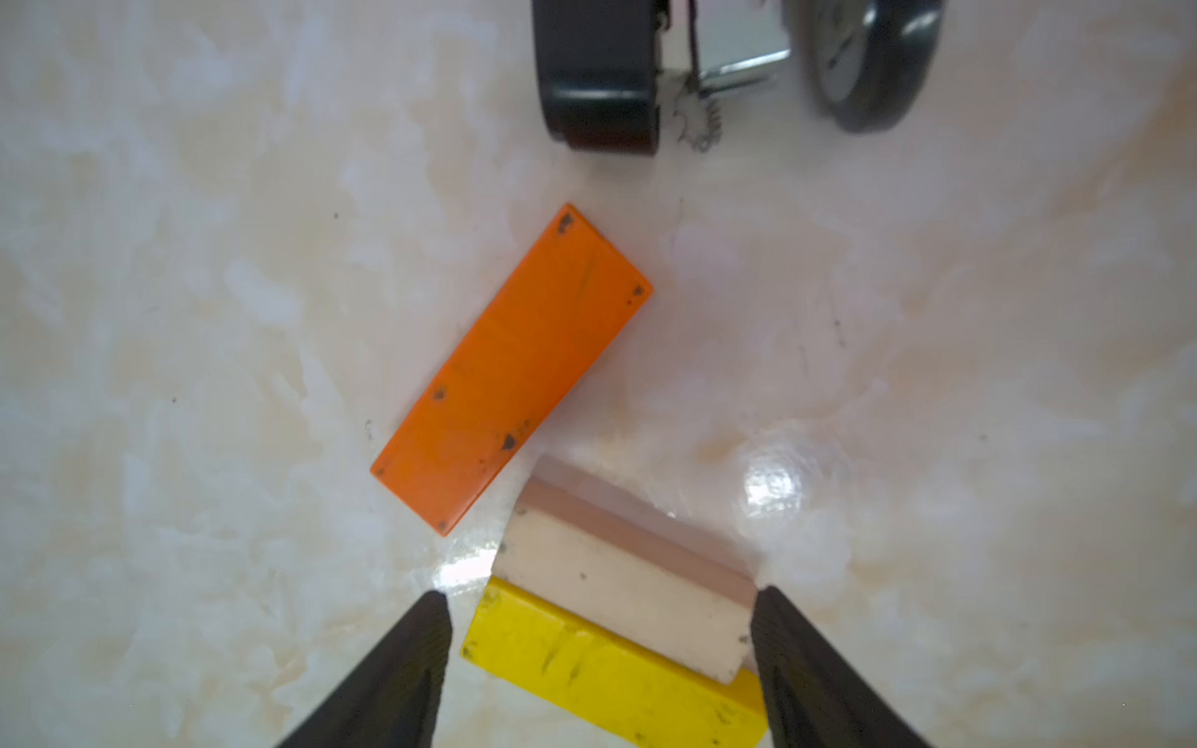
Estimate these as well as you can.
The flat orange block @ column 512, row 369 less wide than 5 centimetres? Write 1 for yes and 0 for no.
1

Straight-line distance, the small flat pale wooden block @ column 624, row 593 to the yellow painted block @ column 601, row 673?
2.5 centimetres.

